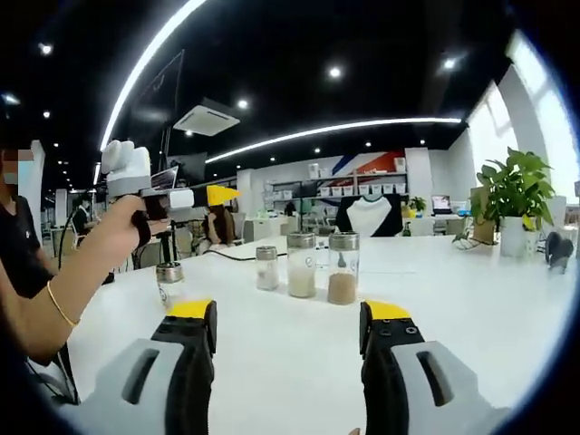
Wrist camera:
Input: Does pixel (422, 200) appear closer to the camera than pixel (236, 264) in this picture?
Output: no
Input: Does pixel (353, 374) appear closer to the camera than pixel (368, 103) in this picture?
Output: yes
Input: Does pixel (281, 159) appear closer to the camera than pixel (162, 99) in this picture?
Output: no
Input: what depth is pixel (158, 333) at
In m, please. Number only.
Output: 0.06
